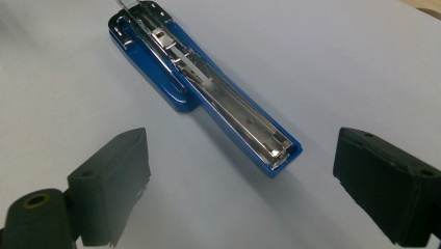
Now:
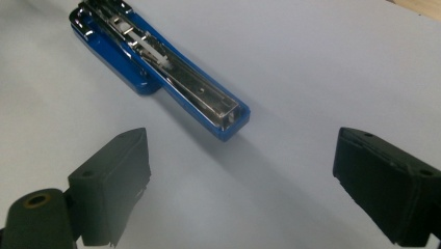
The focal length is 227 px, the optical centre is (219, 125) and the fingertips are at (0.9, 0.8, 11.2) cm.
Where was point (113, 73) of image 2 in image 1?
[150, 85]
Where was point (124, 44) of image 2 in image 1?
[166, 59]
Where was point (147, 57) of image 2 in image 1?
[190, 77]
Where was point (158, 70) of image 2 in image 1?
[202, 92]
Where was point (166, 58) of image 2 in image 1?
[211, 80]
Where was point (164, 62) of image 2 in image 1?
[209, 84]
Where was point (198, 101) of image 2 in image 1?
[245, 131]
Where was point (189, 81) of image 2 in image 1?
[237, 109]
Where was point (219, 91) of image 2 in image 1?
[270, 125]
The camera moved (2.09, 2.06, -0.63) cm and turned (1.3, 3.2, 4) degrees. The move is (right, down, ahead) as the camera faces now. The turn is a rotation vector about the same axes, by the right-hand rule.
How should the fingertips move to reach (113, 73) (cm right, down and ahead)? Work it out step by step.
Match in image 1: (150, 85)
Lens distortion: small
Without the rotation = (150, 85) rotated by (-1.3, -3.2, -4) degrees = (134, 95)
Disparity in y = 95 - 73 = 22 px
Pixels from centre = 95 - 125 = -30 px
Depth = (focal length × move down - pixels from centre × move ahead) / disparity = (227 × 2.06 - (-30) × (-0.63)) / 22 = (467.62 - 18.9) / 22 = 448.72 / 22 = 20.4 cm
Right of the camera = (x - centre x) × depth / focal length = (113 - 219) × 20.4 / 227 = -9.5 cm
Down from the camera = (y - centre y) × depth / focal length = (73 - 125) × 20.4 / 227 = -4.7 cm
From the fingertips = (right, down, depth) - fingertips = (-9.5, -4.7, 20.4) - (0.9, 0.8, 11.2) = (-10.4, -5.5, 9.2) cm
Between the fingers? no
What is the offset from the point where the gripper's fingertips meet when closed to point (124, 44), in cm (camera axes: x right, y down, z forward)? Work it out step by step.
Match in image 1: (166, 59)
Lens distortion: small
Without the rotation = (166, 59) rotated by (-1.3, -3.2, -4) degrees = (148, 68)
Disparity in x = 148 - 124 = 24 px
Pixels from centre = 148 - 219 = -71 px
Depth = (focal length × move right - pixels from centre × move ahead) / disparity = (227 × 2.09 - (-71) × (-0.63)) / 24 = (474.43 - 44.73) / 24 = 429.7 / 24 = 17.9 cm
Right of the camera ≈ -7.6 cm
Down from the camera ≈ -6.5 cm
From the fingertips = (right, down, depth) - fingertips = (-7.6, -6.5, 17.9) - (0.9, 0.8, 11.2) = (-8.5, -7.3, 6.7) cm
Between the fingers? no
